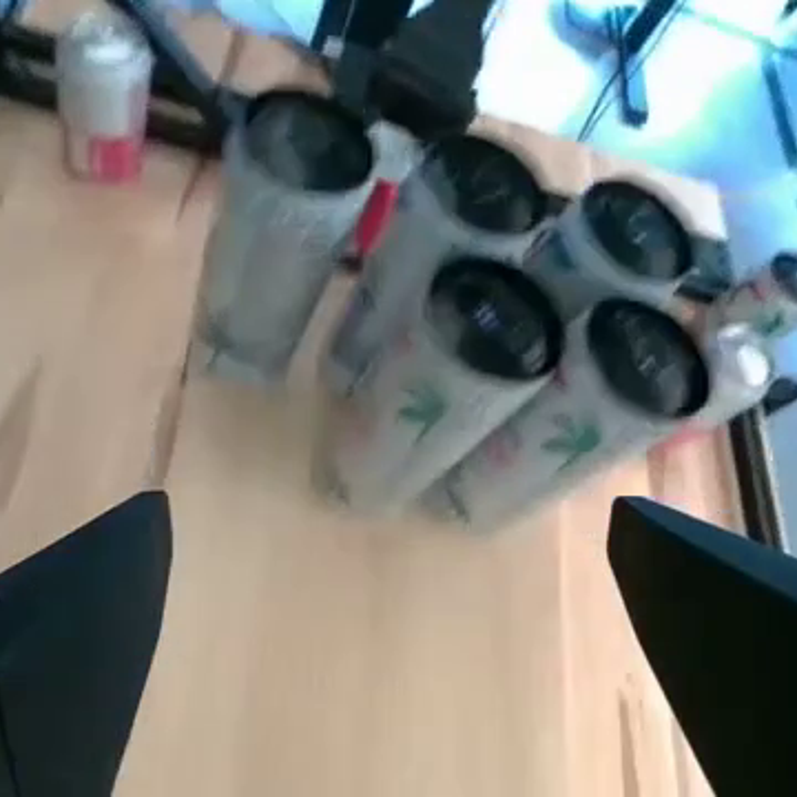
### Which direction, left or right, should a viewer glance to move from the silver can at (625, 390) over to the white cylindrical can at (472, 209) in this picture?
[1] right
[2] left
[2] left

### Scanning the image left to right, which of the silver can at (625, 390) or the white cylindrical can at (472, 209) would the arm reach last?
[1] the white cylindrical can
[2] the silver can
[2] the silver can

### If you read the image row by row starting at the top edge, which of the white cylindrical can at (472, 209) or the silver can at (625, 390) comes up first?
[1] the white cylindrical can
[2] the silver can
[1] the white cylindrical can

